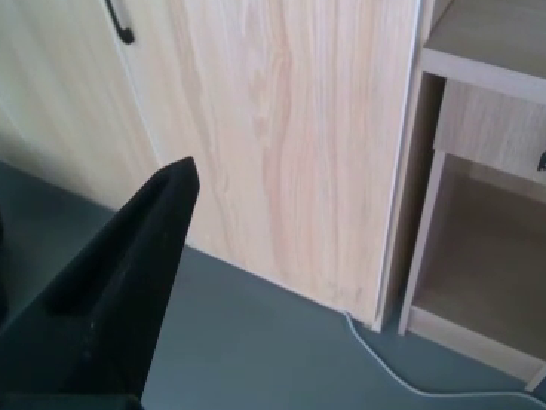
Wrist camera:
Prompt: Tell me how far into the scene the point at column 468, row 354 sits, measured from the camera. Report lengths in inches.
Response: Close to 38.5 inches.

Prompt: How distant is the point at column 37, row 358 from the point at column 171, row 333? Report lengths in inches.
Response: Just about 42.9 inches.

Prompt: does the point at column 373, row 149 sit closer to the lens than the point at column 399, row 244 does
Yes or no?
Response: yes

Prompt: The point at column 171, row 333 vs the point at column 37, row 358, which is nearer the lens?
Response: Going with the point at column 37, row 358.

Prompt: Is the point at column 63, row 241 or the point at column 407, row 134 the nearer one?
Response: the point at column 407, row 134

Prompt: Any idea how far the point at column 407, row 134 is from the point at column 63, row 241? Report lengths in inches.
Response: Looks like 42.6 inches.

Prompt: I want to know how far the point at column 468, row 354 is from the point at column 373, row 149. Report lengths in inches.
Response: I'd say 23.0 inches.

